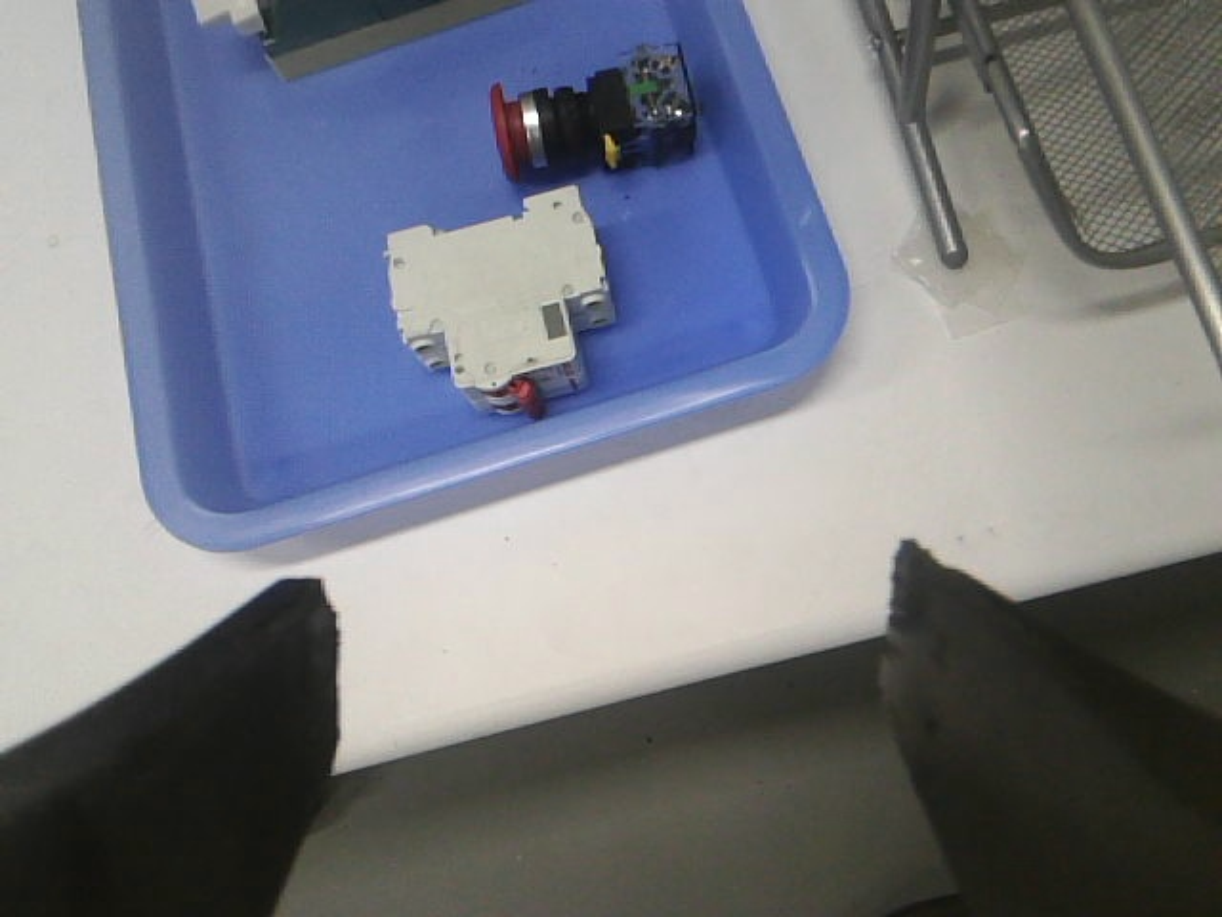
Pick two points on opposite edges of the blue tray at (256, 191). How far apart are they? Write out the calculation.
Actual span ~ 26.3 cm
Edge pixels: (117, 280), (811, 187)
Span in the image = sqrt((811 - 117)**2 + (280 - 187)**2) = 700 px
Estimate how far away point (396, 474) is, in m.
0.33
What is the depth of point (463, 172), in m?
0.39
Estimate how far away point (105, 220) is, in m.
0.37
